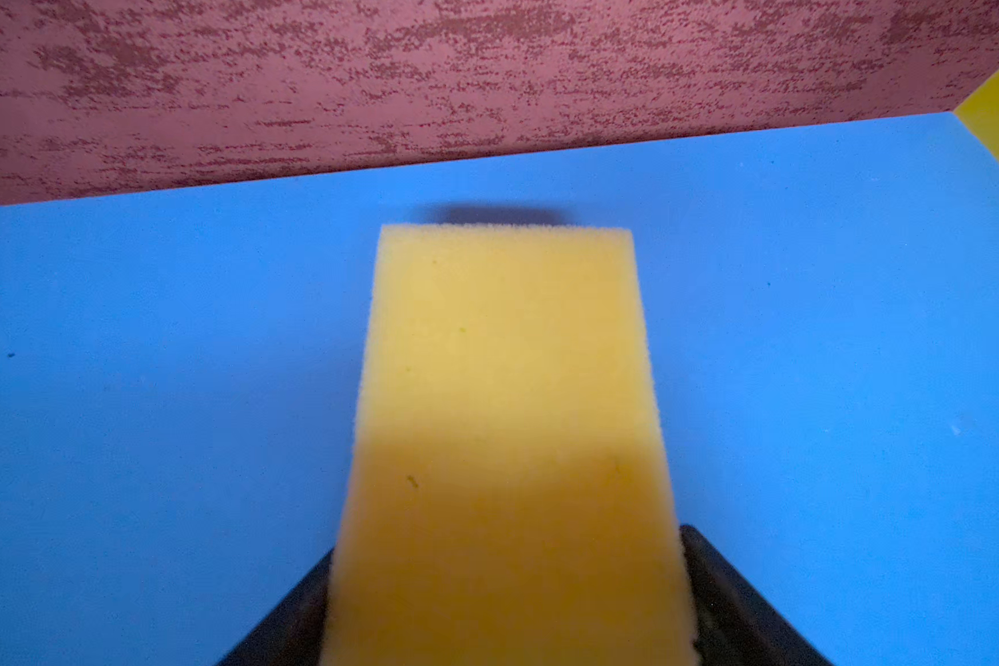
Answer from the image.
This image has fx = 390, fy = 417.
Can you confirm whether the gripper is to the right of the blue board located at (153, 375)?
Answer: Yes.
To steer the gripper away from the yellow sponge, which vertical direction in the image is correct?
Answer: Down.
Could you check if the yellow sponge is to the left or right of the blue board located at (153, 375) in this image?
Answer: Right.
